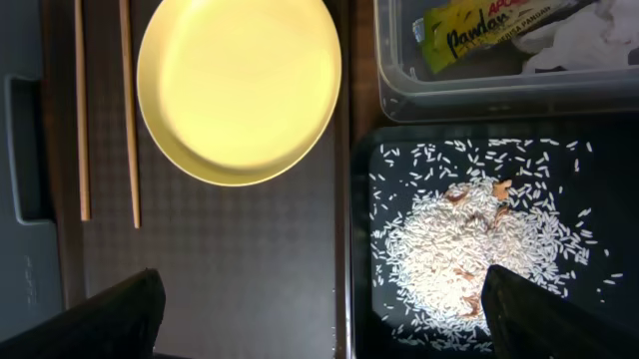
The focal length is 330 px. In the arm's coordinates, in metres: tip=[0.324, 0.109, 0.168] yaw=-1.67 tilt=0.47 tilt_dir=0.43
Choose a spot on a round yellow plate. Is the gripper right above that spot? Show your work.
Round yellow plate: pixel (241, 59)
Going straight down, the gripper lands at: (370, 214)
Offset right in the image ≈ -0.114 m
Offset up in the image ≈ 0.134 m
Image right, in the arm's axes = (cos(yaw), sin(yaw)) = (cos(-1.67), sin(-1.67)) = (-0.099, -0.995)
Image up, in the arm's axes = (-sin(yaw), cos(yaw)) = (0.995, -0.099)
Move = offset right × image right + offset up × image up = -0.114 × (-0.099, -0.995) + 0.134 × (0.995, -0.099) = (0.145, 0.100) m
Goal = tip + move = (0.324, 0.109) + (0.145, 0.100) = (0.469, 0.209) m
Length of the move = √(0.145² + 0.100²) = 0.176 m
Lined up (within 0.02 m)? 0.176 ≥ 0.02, so no
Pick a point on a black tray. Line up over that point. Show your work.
Black tray: pixel (597, 188)
Going straight down, the gripper lands at: (370, 214)
Offset right in the image ≈ 0.158 m
Offset up in the image ≈ 0.024 m
Image right, in the arm's axes = (cos(yaw), sin(yaw)) = (cos(-1.67), sin(-1.67)) = (-0.099, -0.995)
Image up, in the arm's axes = (-sin(yaw), cos(yaw)) = (0.995, -0.099)
Move = offset right × image right + offset up × image up = 0.158 × (-0.099, -0.995) + 0.024 × (0.995, -0.099) = (0.008, -0.160) m
Goal = tip + move = (0.324, 0.109) + (0.008, -0.160) = (0.332, -0.051) m
Length of the move = √(0.008² + (-0.160)²) = 0.160 m
Lined up already (within 0.02 m)? 0.160 ≥ 0.02, so no
